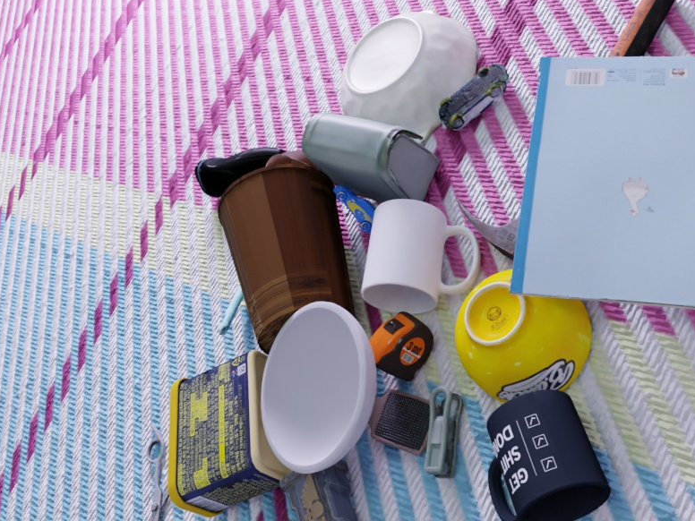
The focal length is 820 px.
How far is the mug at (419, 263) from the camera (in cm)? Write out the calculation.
Opposite edges: (365, 261), (480, 260)
True size: about 11.3 cm
Apparent size = sqrt((480 - 365)^2 + (261 - 260)^2) = 115 px
Depth = focal length * true size / apparent size = 820 * 11.3 / 115 = 80.6 cm
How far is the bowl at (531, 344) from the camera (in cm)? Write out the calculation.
Opposite edges: (454, 335), (591, 335)
True size: about 11.7 cm
Apparent size = 591 - 454 = 137 px
Depth = focal length * true size / apparent size = 820 * 11.7 / 137 = 70.0 cm
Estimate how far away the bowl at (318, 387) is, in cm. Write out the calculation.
Opposite edges: (317, 301), (317, 472)
True size: about 15.4 cm
Apparent size = 472 - 301 = 171 px
Depth = focal length * true size / apparent size = 820 * 15.4 / 171 = 73.8 cm
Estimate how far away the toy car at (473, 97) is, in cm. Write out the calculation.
Opposite edges: (442, 123), (506, 69)
True size: about 9.1 cm
Apparent size = sqrt((506 - 442)^2 + (123 - 69)^2) = 84 px
Depth = focal length * true size / apparent size = 820 * 9.1 / 84 = 88.8 cm
